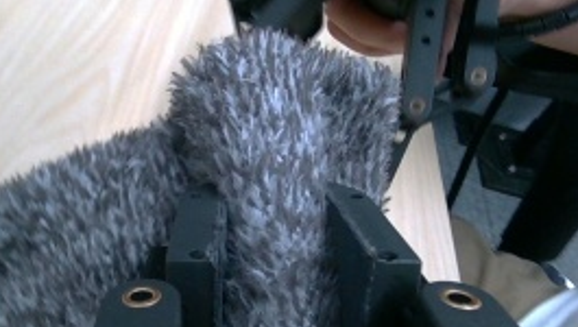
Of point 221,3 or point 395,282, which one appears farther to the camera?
point 221,3

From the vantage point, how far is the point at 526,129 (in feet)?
4.880

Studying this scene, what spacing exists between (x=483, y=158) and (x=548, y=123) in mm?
185

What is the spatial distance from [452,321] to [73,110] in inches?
10.58

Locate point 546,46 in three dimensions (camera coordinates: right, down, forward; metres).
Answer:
(0.184, -0.084, 0.372)

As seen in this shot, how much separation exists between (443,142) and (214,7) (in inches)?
46.54

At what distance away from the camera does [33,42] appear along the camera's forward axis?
31.3 centimetres

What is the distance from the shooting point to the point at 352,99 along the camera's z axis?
12.6 cm

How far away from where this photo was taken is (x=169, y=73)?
0.328 meters

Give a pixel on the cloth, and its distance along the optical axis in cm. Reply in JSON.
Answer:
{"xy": [280, 147], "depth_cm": 10.2}

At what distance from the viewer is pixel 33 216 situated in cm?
10.4

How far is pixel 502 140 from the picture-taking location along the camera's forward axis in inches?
59.49

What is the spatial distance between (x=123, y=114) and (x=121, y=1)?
0.136m

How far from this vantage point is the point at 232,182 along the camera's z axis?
0.098 metres

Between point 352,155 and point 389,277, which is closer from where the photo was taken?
point 389,277

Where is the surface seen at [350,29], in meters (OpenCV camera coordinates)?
(0.029, -0.065, 0.239)

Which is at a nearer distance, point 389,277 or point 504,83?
point 389,277

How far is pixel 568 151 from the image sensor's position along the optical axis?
0.461 meters
